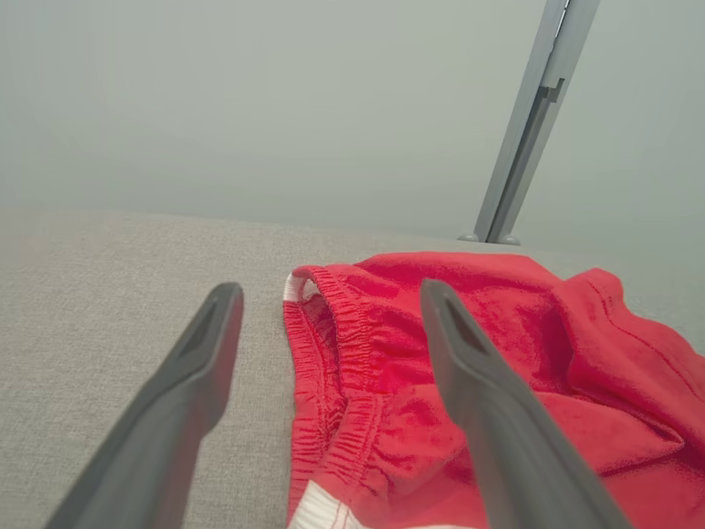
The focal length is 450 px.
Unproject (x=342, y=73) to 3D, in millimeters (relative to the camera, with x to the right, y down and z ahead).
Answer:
(-13, -257, 591)

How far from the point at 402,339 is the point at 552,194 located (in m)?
0.586

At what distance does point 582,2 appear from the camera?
581mm

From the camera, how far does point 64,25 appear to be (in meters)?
0.514

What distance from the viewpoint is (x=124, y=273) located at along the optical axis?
32.3cm

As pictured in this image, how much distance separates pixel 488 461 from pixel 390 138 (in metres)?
0.616

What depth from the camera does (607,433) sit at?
0.204 m

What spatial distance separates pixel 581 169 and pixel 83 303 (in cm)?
70.9

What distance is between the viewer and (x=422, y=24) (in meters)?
0.570

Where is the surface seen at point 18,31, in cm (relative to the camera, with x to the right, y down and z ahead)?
(-41.0, -28.5, 51.0)

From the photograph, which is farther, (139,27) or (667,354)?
(139,27)

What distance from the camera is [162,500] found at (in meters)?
0.062

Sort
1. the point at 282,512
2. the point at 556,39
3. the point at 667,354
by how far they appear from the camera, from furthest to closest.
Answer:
the point at 556,39
the point at 667,354
the point at 282,512

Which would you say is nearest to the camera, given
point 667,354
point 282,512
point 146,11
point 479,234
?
point 282,512

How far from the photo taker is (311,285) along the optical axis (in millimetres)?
290

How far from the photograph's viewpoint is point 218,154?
632 mm

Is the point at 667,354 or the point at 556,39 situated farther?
the point at 556,39

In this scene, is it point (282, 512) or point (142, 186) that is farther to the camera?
point (142, 186)

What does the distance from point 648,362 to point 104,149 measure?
2.151ft

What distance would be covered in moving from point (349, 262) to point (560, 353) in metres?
0.176

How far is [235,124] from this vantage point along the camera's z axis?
611 millimetres

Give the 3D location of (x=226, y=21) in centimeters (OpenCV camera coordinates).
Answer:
(-15.7, -30.3, 53.8)

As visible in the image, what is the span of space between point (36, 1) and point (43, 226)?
32.5 cm
